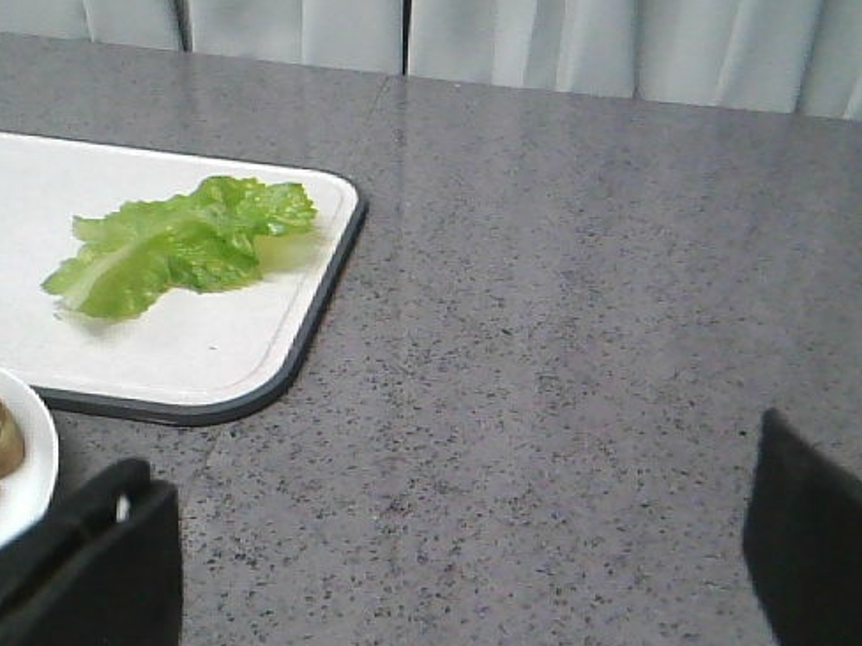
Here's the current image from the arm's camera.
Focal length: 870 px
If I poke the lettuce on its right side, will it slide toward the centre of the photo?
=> No.
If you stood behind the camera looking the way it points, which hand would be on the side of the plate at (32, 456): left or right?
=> Left.
